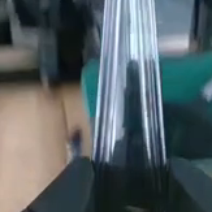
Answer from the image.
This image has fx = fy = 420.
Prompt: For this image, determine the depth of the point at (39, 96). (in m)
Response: 0.745 m

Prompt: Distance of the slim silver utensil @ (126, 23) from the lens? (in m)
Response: 0.100 m

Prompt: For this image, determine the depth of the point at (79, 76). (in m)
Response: 0.796 m

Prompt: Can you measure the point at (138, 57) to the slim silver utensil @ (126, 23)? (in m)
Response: 0.008 m

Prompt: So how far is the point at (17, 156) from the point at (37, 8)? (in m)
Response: 0.206 m

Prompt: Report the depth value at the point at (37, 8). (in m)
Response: 0.536 m

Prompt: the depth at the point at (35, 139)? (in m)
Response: 0.624 m

